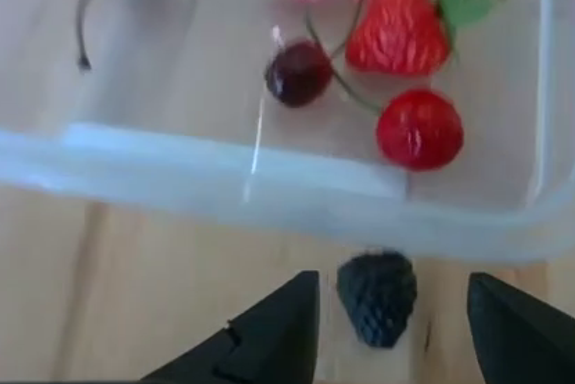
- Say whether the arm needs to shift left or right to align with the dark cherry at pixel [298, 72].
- left
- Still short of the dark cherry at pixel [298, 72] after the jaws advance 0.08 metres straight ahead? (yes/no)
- no
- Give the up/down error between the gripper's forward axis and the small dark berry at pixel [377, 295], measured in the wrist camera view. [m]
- down 0.008 metres
